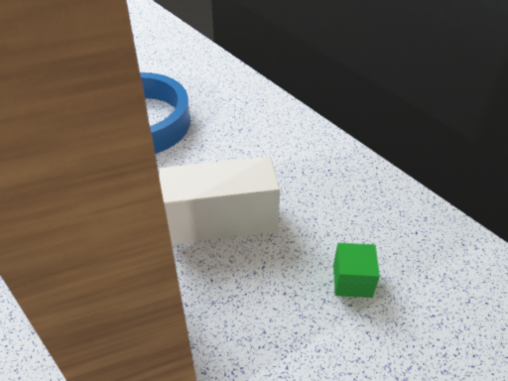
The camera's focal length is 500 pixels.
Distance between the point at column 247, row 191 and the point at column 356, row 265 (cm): 8.6
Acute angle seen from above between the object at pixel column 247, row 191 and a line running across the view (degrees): 9
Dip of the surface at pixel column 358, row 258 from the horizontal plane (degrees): 0
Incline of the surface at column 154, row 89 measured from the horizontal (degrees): 90
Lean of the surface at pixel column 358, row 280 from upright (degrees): 1
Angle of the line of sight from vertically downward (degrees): 44
